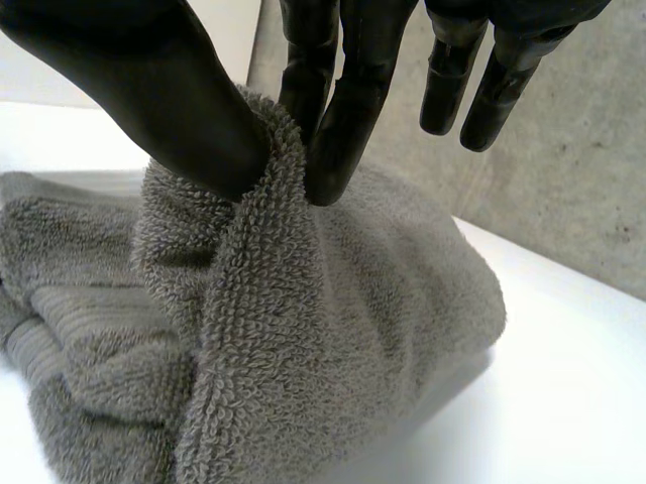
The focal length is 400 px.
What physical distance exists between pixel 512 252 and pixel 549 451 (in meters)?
0.388

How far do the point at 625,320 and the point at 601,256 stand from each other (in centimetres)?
13.7

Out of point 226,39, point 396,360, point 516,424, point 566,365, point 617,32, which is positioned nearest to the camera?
point 396,360

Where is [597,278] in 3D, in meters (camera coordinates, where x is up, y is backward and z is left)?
(-0.056, -0.548, -0.386)

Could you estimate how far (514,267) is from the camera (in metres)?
0.499

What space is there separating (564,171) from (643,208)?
10.3cm

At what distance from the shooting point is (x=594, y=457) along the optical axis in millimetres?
222

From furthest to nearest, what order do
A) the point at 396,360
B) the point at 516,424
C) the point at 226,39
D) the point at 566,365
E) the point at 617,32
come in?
1. the point at 226,39
2. the point at 617,32
3. the point at 566,365
4. the point at 516,424
5. the point at 396,360

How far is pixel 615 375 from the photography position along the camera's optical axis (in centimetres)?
31.1

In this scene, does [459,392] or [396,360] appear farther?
[459,392]

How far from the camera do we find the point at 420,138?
68.6cm

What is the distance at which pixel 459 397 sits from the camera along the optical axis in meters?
0.237

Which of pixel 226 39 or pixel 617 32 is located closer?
pixel 617 32

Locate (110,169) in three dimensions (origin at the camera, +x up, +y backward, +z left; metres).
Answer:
(0.068, -0.388, 0.205)

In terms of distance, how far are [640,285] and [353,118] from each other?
1.917 ft

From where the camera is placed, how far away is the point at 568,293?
463 mm

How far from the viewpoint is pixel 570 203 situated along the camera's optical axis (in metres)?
0.557

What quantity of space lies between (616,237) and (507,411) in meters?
0.424

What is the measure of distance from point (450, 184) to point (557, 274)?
0.720 feet

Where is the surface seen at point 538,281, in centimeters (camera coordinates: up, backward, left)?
(-5.2, -47.5, -26.3)

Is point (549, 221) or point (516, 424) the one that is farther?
point (549, 221)

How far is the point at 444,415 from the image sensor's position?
0.726 ft

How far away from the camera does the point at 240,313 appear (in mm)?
105
